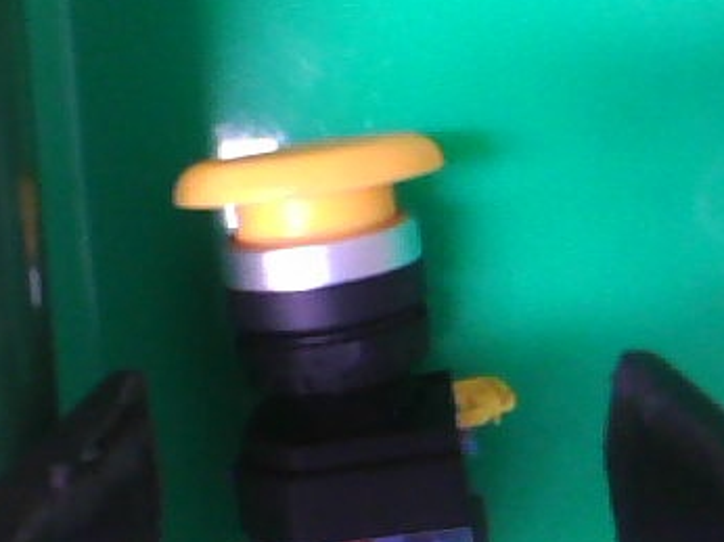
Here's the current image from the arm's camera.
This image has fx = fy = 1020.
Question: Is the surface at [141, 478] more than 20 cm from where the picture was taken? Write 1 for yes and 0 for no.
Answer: 0

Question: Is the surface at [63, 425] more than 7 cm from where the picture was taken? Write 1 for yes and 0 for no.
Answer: 1

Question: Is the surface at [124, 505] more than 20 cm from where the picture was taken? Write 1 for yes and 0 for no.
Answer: 0

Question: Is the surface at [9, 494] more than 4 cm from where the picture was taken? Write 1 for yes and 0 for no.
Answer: 1

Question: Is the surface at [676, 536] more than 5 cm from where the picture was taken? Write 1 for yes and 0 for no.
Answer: 1

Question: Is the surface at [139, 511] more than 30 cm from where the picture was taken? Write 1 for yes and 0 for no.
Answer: 0

